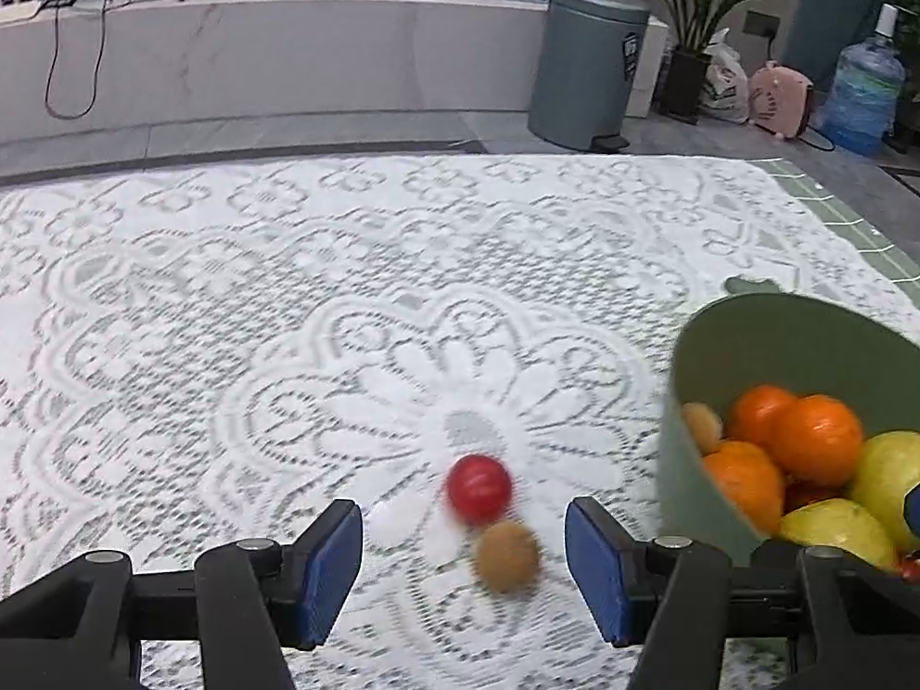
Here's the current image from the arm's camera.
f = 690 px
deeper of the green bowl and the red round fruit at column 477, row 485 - the green bowl
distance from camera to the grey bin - 59.6 inches
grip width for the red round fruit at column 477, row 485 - 1.2 inches
